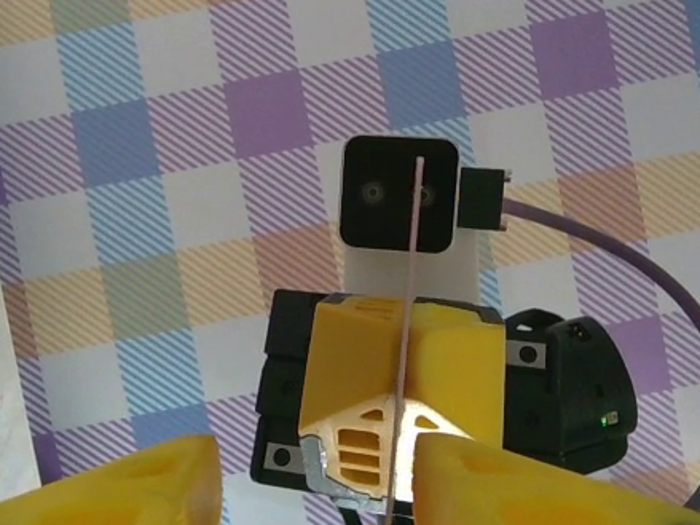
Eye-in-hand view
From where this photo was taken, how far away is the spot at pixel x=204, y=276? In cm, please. 71.0
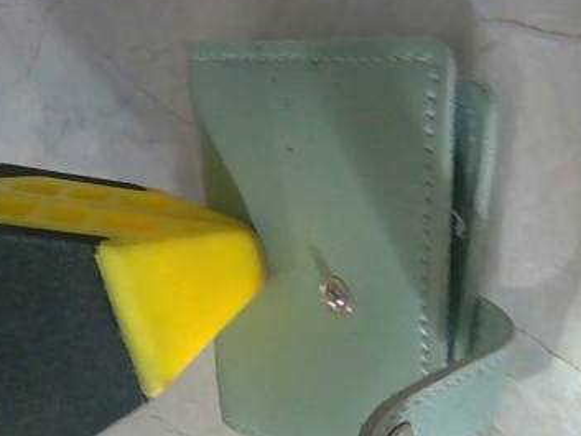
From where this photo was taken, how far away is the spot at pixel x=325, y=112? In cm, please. 12.9
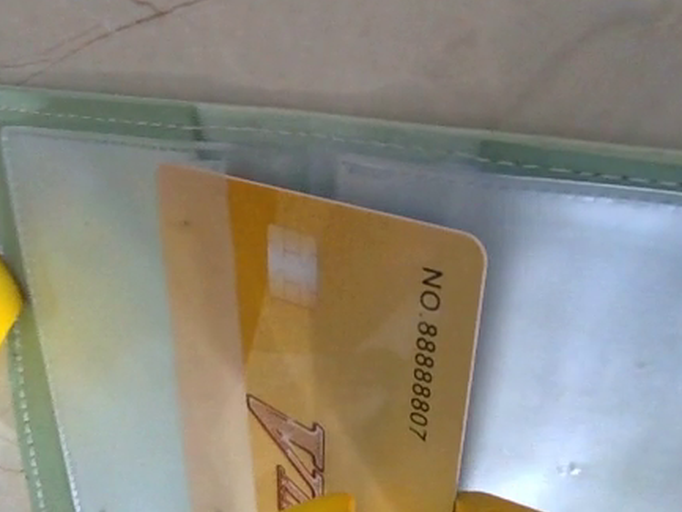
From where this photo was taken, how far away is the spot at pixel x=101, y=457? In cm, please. 14.0
